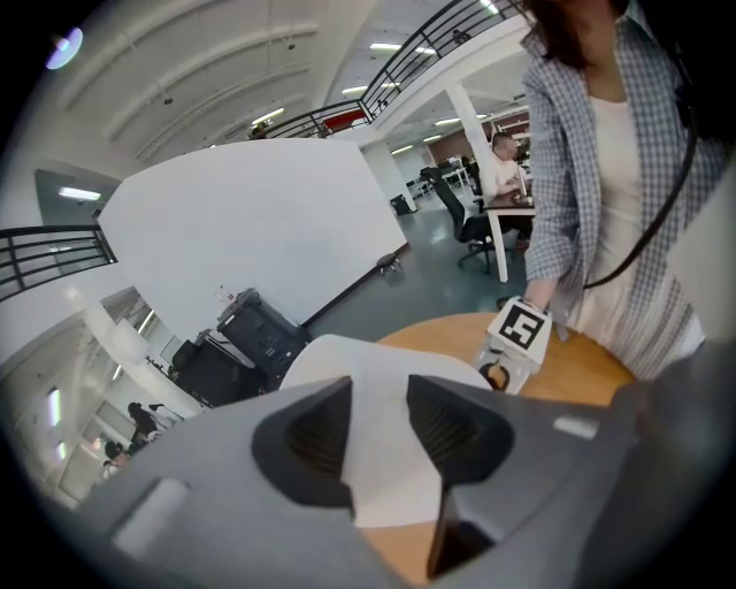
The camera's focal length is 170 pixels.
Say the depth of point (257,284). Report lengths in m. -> 1.95 m.
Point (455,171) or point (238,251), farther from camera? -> Point (455,171).
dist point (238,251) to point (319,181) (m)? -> 1.36 m.
